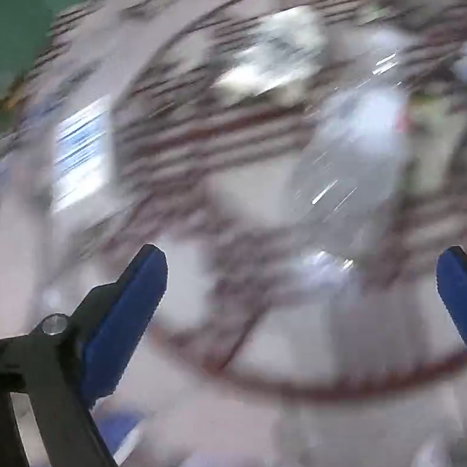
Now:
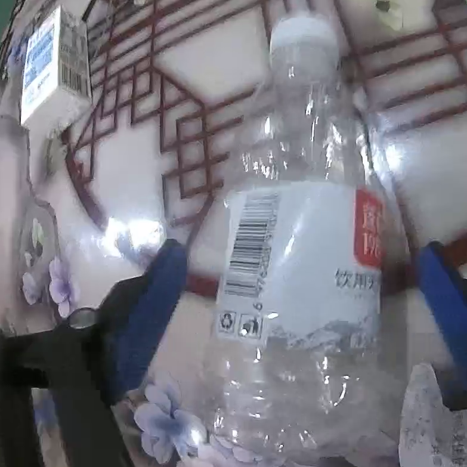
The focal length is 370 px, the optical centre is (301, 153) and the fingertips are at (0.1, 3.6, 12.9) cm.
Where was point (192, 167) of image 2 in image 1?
[237, 290]
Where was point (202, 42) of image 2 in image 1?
[246, 173]
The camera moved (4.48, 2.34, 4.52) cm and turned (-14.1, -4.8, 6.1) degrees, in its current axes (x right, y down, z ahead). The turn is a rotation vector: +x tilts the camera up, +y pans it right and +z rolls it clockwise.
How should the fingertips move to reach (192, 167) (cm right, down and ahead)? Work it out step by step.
Same point in image 1: (237, 290)
Lens distortion: small
Corrected for the turn = (237, 290) rotated by (14.1, 4.8, -6.1) degrees = (281, 197)
Parallax in x = 281 − 192 = 89 px
Pixels from centre = 281 − 301 = -20 px
Depth = (focal length × move right − pixels from centre × move ahead) / parallax = (370 × 4.48 − (-20) × 4.52) / 89 = (1657.6 − (-90.4)) / 89 = 1748 / 89 = 19.6 cm
Right of the camera ≈ -6.0 cm
Down from the camera ≈ 0.8 cm
Offset = (right, down, depth) − fingertips = (-6.0, 0.8, 19.6) − (0.1, 3.6, 12.9) = (-6.1, -2.8, 6.7) cm
If I closed now, would that point be between the fingertips? no
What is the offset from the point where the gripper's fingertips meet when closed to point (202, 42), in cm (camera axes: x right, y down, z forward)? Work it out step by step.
Same point in image 1: (246, 173)
Lens distortion: too large to triangulate
Depth ≈ 22.7 cm
Right of the camera ≈ -6.4 cm
Down from the camera ≈ -7.3 cm
Offset = (right, down, depth) − fingertips = (-6.4, -7.3, 22.7) − (0.1, 3.6, 12.9) = (-6.5, -10.9, 9.8) cm
If I closed now, would that point be between the fingertips? no
